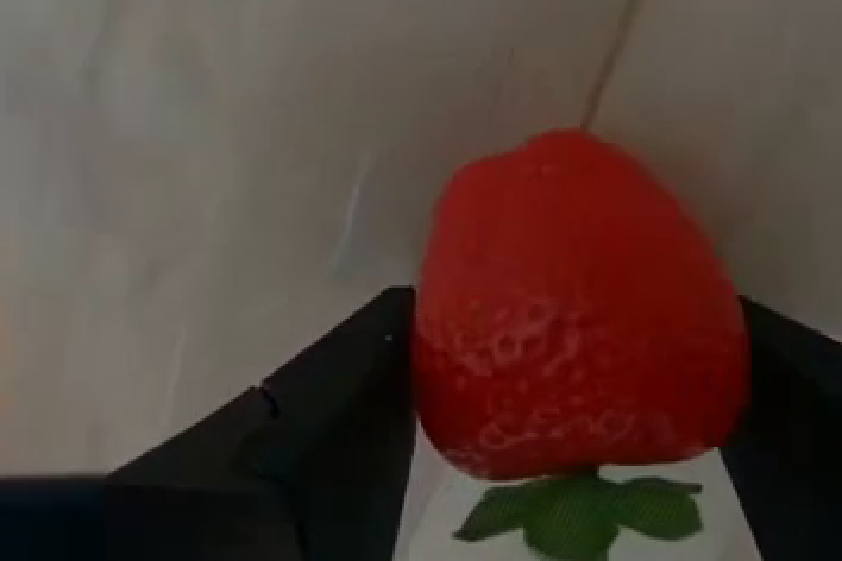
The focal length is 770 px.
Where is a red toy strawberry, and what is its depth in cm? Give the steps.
Position in the image: (576, 343)
Endpoints: (424, 422), (741, 321)
Span in pixels = √((741 - 424)² + (422 - 321)²) = 333 px
True span ≈ 3.7 cm
Depth = focal length × true span / span in pixels = 770 × 3.7 / 333 = 8.6 cm
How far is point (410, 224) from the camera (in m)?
0.11
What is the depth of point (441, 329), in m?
0.09
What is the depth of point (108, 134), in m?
0.12
